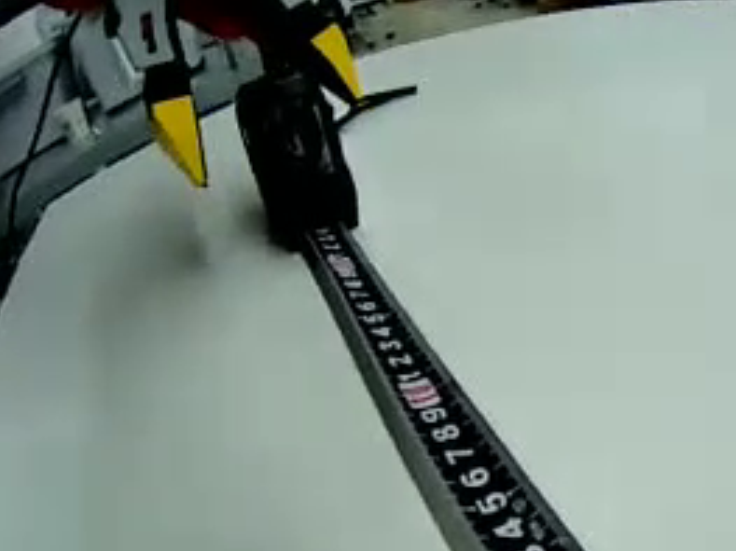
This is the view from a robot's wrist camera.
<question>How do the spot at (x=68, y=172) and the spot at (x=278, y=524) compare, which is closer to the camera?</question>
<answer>spot at (x=278, y=524)</answer>
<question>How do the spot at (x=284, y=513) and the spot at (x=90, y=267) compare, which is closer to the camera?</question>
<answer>spot at (x=284, y=513)</answer>
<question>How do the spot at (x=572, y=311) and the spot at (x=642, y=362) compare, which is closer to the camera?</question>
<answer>spot at (x=642, y=362)</answer>
